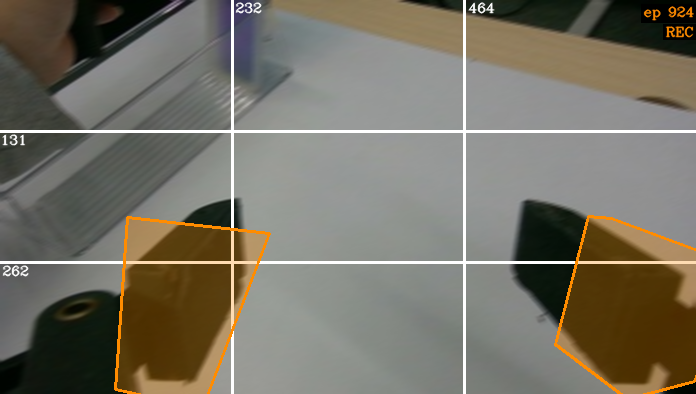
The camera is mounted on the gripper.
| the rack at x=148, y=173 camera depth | 12.1 inches |
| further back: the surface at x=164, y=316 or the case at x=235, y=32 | the case at x=235, y=32 |
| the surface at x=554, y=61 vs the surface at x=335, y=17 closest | the surface at x=554, y=61 |
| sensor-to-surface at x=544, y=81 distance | 11.3 inches |
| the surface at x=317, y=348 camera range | 8.0 inches |
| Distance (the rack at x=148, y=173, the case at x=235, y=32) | 5.6 inches |
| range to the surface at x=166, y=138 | 13.0 inches |
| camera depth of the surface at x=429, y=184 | 9.9 inches |
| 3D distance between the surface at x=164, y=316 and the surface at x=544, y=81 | 12.4 inches |
